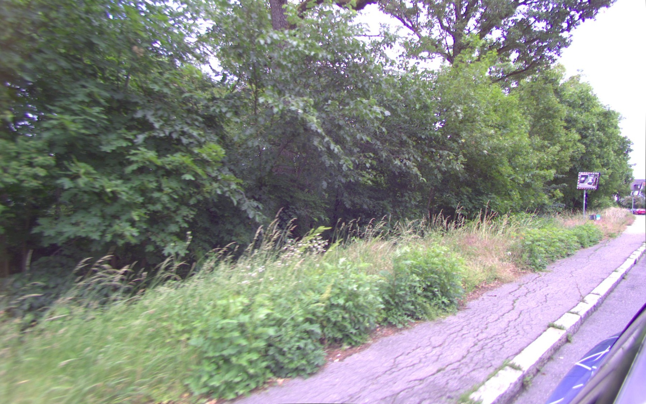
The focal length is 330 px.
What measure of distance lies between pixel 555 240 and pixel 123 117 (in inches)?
402

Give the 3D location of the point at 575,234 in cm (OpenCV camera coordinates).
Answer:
(822, 111, 1068)

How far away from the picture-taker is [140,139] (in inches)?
202

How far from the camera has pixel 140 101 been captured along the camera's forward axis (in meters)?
4.96

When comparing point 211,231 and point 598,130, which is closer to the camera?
point 211,231

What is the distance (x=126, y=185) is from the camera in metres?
4.60

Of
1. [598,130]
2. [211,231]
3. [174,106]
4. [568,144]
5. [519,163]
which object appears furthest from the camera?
[598,130]

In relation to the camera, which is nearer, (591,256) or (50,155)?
(50,155)

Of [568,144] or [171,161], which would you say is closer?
[171,161]

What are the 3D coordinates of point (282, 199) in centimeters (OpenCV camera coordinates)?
(-92, 3, 847)

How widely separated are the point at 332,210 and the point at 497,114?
656 cm

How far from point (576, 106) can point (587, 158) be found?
3301 mm

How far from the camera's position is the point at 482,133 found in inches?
382

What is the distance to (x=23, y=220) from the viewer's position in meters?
6.52

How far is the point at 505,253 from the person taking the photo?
278 inches

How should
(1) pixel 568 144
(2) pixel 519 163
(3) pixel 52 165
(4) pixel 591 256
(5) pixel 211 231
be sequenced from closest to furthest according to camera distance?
1. (3) pixel 52 165
2. (5) pixel 211 231
3. (4) pixel 591 256
4. (2) pixel 519 163
5. (1) pixel 568 144

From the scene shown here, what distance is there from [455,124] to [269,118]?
6538 mm

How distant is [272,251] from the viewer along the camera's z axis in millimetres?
9222

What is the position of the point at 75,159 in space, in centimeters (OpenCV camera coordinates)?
(-293, -44, 403)

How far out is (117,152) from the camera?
190 inches

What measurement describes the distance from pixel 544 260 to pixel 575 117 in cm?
1764

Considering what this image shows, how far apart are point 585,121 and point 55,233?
1109 inches

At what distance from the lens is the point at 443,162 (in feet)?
31.1
